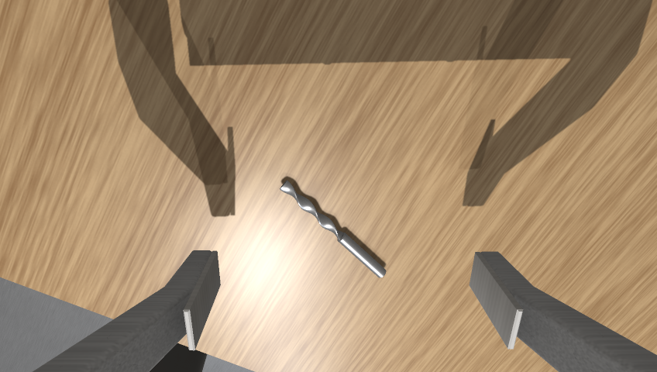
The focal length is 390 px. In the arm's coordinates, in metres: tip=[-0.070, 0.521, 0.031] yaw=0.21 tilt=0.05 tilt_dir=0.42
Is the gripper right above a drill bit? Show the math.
Drill bit: pixel (339, 235)
Where the gripper would land: (340, 237)
Error right in the image ≈ 0.000 m
Error up in the image ≈ 0.001 m
Image right, in the arm's axes = (cos(yaw), sin(yaw)) = (cos(0.21), sin(0.21)) = (0.978, 0.208)
Image up, in the arm's axes = (-sin(yaw), cos(yaw)) = (-0.208, 0.978)
Move = error right * image right + error up * image up = 0.000 * (0.978, 0.208) + 0.001 * (-0.208, 0.978) = (0.000, 0.001) m
New position = tip + move = (-0.070, 0.521) + (0.000, 0.001) = (-0.070, 0.522) m
Distance to move = sqrt(0.000^2 + 0.001^2) = 0.001 m
Lined up (within 0.02 m)? 0.001 < 0.02, so yes
